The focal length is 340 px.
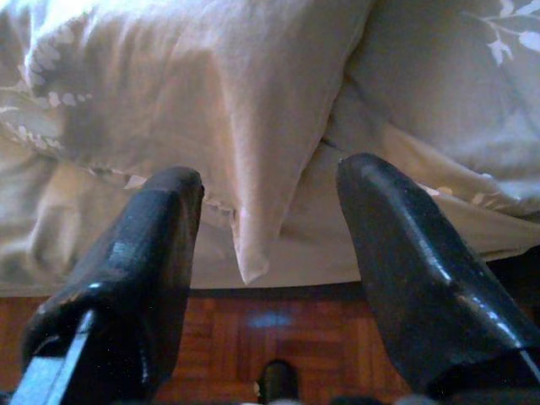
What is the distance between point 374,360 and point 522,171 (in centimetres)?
51.6

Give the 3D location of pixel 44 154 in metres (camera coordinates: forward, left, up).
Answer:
(0.319, 0.210, 0.041)

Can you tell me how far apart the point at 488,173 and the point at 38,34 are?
0.334m

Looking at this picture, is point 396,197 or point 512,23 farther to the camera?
point 512,23

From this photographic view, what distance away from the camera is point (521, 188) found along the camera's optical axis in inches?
10.05

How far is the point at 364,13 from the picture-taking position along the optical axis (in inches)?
10.89

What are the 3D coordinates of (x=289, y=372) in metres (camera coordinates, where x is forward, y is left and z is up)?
(0.646, -0.045, -0.335)

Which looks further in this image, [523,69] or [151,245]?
[523,69]

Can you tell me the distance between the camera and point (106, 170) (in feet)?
1.010

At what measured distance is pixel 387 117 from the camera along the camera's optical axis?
0.275 metres

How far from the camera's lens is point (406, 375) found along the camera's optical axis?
6.7cm

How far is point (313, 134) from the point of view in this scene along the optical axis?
23.7 centimetres

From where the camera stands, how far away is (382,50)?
29.2cm

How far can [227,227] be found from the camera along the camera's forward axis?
0.297m

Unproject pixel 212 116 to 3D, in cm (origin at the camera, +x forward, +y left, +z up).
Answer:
(21.7, 3.5, 5.3)

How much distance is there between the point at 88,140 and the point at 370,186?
0.273 meters

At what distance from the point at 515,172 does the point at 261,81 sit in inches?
8.02

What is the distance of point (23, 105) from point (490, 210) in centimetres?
39.8

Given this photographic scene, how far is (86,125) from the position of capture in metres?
0.269

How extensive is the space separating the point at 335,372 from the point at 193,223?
661mm

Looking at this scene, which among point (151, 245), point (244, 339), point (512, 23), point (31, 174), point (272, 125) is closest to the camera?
point (151, 245)

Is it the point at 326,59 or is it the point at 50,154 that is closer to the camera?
the point at 326,59

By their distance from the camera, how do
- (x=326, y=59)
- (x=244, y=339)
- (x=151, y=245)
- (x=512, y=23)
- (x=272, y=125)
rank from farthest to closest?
1. (x=244, y=339)
2. (x=512, y=23)
3. (x=326, y=59)
4. (x=272, y=125)
5. (x=151, y=245)
